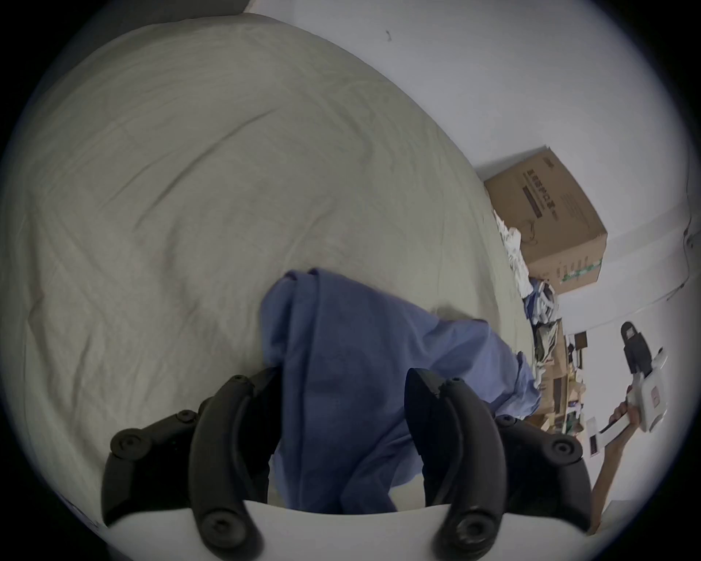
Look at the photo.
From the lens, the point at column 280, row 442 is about 3.6 inches away.
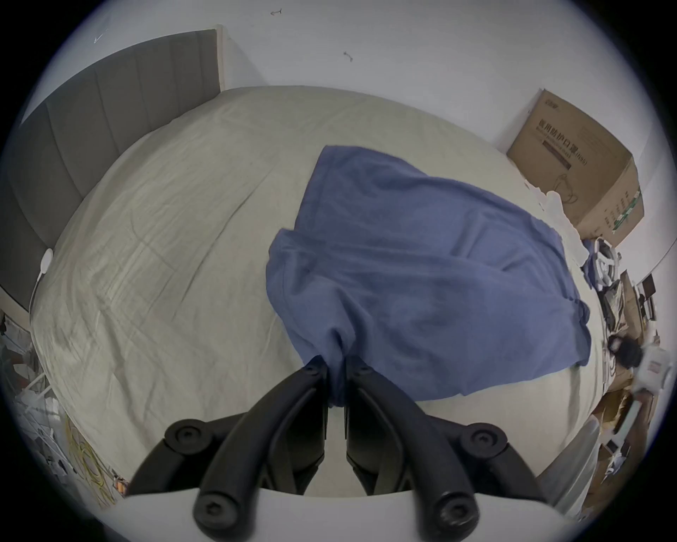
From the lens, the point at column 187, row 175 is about 9.0 inches away.
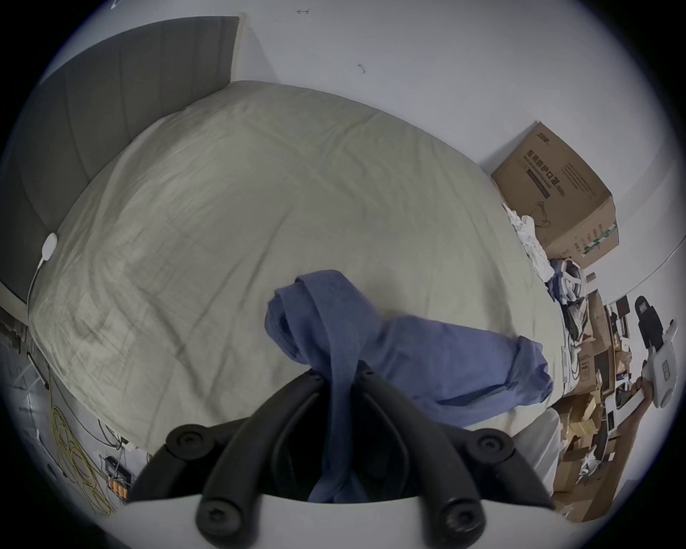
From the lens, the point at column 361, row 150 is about 17.6 inches away.
